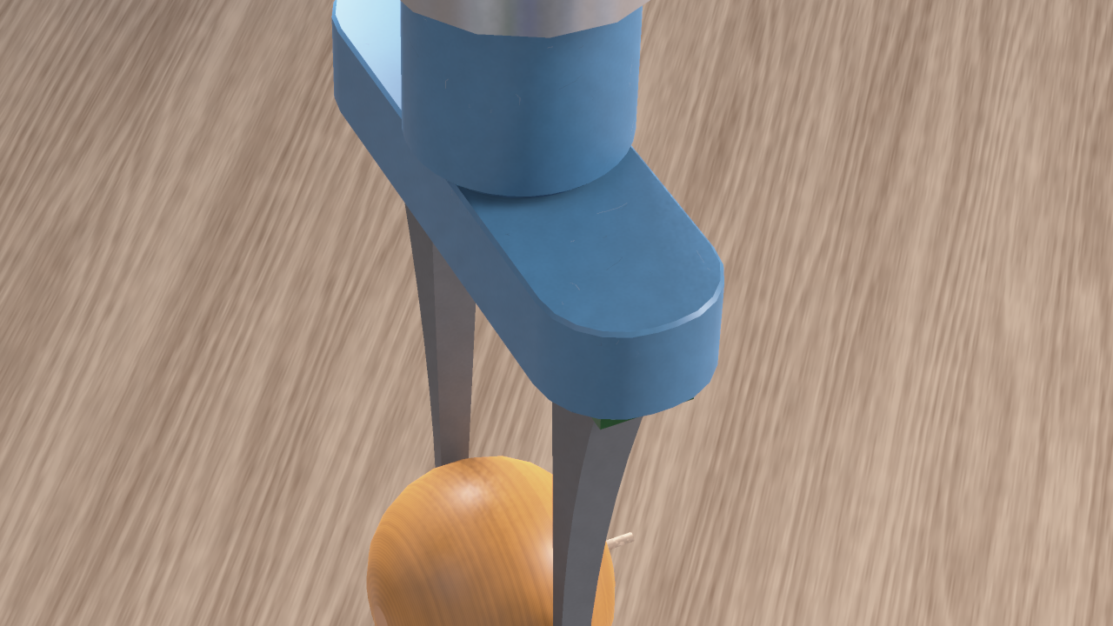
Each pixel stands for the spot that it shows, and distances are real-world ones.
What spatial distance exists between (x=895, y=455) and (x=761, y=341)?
0.140 m

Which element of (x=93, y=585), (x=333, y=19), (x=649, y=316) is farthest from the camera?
(x=93, y=585)

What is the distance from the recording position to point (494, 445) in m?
1.992

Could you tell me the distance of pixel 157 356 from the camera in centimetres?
205.6

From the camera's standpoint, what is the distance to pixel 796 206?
218.5 centimetres

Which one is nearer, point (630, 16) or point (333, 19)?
point (630, 16)

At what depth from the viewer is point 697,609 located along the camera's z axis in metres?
1.882

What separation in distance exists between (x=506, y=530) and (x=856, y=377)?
133.6cm

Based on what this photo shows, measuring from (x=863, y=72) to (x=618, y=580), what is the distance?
57.7cm

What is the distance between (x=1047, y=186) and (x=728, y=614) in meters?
0.501

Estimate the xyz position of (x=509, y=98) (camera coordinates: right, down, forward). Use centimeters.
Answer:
(-1.0, -4.5, 62.3)

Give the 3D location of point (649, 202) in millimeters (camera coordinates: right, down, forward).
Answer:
(20, -24, 645)

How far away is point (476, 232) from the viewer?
0.642 metres

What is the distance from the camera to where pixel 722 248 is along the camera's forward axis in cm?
214.8

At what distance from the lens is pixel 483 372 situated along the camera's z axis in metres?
2.046

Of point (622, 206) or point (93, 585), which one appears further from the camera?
point (93, 585)

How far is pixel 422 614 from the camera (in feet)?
2.390

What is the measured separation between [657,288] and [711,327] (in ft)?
0.047

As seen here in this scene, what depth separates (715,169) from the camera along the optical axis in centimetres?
221.6

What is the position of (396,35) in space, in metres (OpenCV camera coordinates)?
(-0.037, -0.064, 0.687)

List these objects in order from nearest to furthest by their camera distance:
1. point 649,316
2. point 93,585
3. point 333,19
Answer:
point 649,316, point 333,19, point 93,585

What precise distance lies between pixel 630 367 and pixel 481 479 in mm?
128
